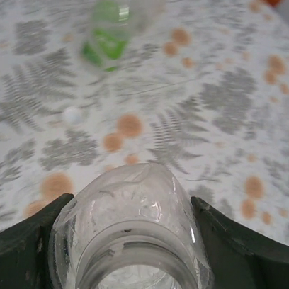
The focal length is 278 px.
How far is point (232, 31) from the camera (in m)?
0.561
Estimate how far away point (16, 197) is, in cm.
36.0
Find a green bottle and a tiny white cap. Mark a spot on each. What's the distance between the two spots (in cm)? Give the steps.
Green bottle: at (106, 35), depth ≈ 35.5 cm
Tiny white cap: at (73, 115), depth ≈ 41.3 cm
Difference in the image plane ≈ 10.7 cm
Depth difference = 41.3 - 35.5 = 5.8 cm
Total distance = sqrt(difference in the image plane^2 + depth difference^2) = sqrt(10.7^2 + 5.8^2) = 12.2 cm
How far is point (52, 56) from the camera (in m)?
0.428
